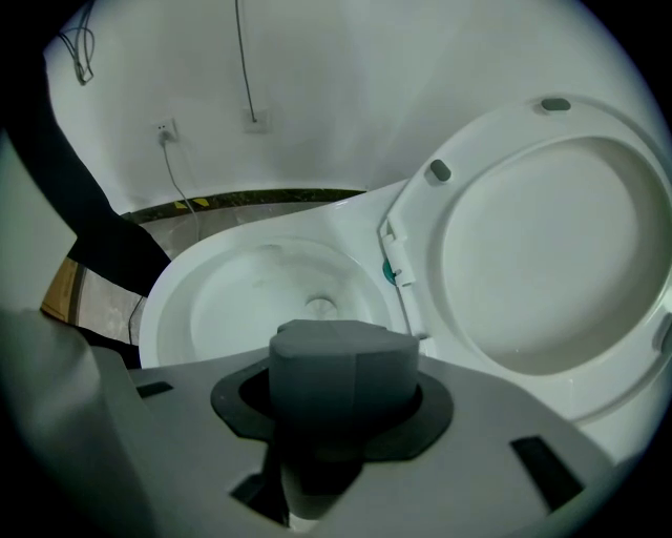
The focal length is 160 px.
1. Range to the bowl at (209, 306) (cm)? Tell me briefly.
Along the camera's viewing axis, the bowl at (209, 306) is 23.6cm out.
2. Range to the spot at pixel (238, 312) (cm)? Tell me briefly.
Along the camera's viewing axis, the spot at pixel (238, 312) is 28.1cm out.
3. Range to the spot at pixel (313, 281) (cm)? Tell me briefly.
Along the camera's viewing axis, the spot at pixel (313, 281) is 33.0cm out.
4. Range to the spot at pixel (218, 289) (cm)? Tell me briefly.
Along the camera's viewing axis, the spot at pixel (218, 289) is 24.8cm out.
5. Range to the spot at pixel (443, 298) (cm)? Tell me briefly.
Along the camera's viewing axis, the spot at pixel (443, 298) is 17.9cm out.
